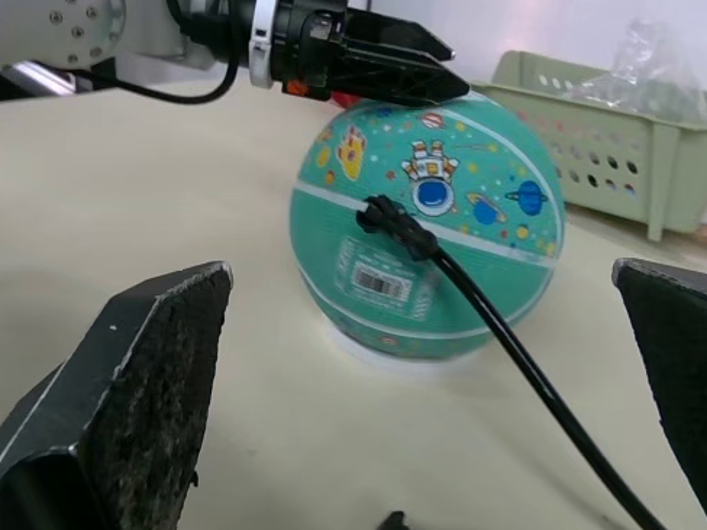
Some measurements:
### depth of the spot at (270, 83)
Depth: 31.0 centimetres.

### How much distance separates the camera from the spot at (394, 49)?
Close to 28.3 centimetres.

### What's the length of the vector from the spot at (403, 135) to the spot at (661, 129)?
31.2 centimetres

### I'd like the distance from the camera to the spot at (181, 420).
Its depth is about 7.9 centimetres.

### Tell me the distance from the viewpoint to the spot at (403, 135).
About 29.5 centimetres from the camera.

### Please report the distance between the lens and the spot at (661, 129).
Maybe 48.2 centimetres.

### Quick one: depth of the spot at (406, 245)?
About 27.4 centimetres.

